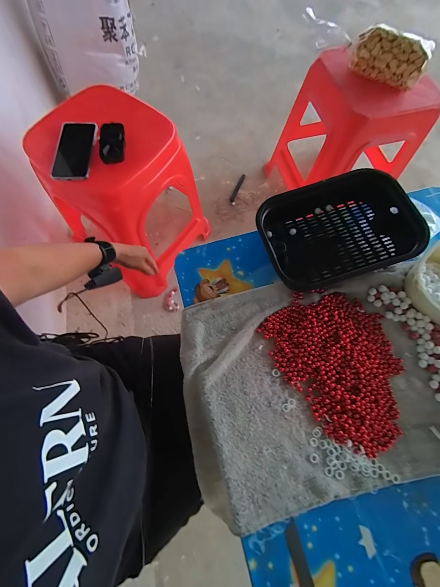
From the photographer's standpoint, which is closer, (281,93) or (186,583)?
(186,583)

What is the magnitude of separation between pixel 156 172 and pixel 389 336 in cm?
60.2

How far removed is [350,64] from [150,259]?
2.450ft

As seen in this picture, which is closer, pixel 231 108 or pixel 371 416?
pixel 371 416

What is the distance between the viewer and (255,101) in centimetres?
131.4

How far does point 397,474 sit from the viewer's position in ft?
1.315

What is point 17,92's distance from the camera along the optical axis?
119.4 centimetres

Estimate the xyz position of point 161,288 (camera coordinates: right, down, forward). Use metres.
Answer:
(-0.217, -0.023, 1.013)

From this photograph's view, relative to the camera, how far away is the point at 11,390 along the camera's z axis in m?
0.197

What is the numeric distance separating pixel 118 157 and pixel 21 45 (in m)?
1.008

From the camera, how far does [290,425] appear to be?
16.58 inches

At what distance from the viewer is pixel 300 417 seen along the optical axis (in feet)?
1.392

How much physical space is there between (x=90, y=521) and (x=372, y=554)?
14.71 inches

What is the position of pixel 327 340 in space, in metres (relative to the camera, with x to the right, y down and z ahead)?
(0.177, 0.075, 0.446)

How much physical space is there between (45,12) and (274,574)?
1638 millimetres

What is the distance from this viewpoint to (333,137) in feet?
2.395

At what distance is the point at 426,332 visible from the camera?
0.449 meters

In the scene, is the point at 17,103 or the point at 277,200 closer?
the point at 277,200

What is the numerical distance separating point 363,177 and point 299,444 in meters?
0.451

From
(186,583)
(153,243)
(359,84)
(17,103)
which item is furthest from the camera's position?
(17,103)

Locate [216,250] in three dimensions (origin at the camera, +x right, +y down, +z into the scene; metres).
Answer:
(-0.007, -0.084, 0.516)

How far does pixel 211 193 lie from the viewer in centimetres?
120.5

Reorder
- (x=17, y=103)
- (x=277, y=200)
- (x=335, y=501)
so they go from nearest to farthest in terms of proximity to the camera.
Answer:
(x=335, y=501), (x=277, y=200), (x=17, y=103)
